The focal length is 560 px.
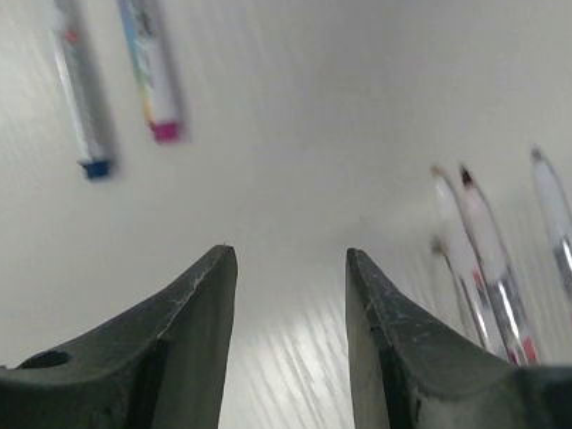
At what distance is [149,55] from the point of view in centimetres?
19.5

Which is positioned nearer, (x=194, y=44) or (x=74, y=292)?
(x=194, y=44)

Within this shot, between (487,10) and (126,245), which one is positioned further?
(126,245)

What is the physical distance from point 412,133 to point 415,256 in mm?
46

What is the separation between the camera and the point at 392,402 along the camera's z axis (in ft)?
0.211

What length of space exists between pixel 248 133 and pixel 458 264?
3.62 inches

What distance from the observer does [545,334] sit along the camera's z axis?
0.211 meters

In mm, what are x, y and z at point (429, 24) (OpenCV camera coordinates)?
(51, -67, 191)

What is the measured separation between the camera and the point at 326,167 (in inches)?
8.01

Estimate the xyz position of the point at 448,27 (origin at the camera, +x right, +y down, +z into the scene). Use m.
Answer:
(0.057, -0.066, 0.191)

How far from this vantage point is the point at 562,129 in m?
0.196

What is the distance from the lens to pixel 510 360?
0.210 metres

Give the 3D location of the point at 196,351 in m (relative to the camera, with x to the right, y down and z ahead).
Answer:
(-0.016, 0.025, 0.103)

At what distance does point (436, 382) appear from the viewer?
0.207 feet

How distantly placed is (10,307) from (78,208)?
49mm

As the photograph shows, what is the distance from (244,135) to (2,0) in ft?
0.323

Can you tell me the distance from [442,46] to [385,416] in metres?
0.155

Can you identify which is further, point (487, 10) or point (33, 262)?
point (33, 262)

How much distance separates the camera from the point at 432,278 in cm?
20.9

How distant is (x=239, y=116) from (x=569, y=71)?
0.394 feet

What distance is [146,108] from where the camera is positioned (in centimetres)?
19.7
